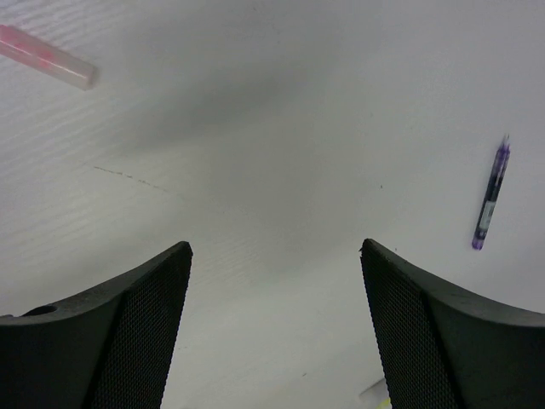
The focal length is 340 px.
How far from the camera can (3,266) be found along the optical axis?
19.6 cm

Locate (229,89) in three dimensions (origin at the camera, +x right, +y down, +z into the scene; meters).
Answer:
(-0.028, -0.070, 0.198)

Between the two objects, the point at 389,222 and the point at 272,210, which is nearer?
the point at 272,210

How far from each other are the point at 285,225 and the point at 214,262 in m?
0.060

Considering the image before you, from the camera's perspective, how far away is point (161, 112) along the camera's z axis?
0.190 m

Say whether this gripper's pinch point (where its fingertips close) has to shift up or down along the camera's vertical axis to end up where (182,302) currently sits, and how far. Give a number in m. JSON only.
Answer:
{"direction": "down", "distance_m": 0.020}

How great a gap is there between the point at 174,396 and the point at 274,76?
28.3 centimetres

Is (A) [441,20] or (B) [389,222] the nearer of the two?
(A) [441,20]

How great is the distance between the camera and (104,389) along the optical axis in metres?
0.076

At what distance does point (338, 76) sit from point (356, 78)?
0.56 inches

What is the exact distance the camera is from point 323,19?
19.9cm

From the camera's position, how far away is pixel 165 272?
11.5 centimetres

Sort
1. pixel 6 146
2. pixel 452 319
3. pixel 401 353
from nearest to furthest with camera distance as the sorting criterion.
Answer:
pixel 452 319
pixel 401 353
pixel 6 146

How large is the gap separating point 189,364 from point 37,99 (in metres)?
0.229

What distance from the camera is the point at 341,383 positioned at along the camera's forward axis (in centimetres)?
38.6

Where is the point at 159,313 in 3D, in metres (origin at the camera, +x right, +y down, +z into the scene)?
(-0.039, 0.035, 0.109)

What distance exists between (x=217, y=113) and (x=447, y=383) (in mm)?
176

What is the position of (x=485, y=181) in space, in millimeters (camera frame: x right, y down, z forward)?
(202, -23, 320)

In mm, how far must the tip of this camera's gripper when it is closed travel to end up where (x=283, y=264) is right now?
128

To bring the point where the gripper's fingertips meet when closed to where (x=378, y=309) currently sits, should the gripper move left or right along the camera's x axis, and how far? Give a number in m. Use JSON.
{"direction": "right", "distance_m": 0.039}

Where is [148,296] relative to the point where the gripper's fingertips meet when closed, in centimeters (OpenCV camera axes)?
(-3.7, 0.9, -4.9)

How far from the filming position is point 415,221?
0.309 metres

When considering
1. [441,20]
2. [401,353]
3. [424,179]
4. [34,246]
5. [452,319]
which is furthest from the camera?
[424,179]

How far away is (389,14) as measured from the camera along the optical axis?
0.698 feet

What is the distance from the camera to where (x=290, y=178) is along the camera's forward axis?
0.788 ft

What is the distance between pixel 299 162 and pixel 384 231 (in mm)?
115

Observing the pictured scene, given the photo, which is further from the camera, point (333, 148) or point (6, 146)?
point (333, 148)
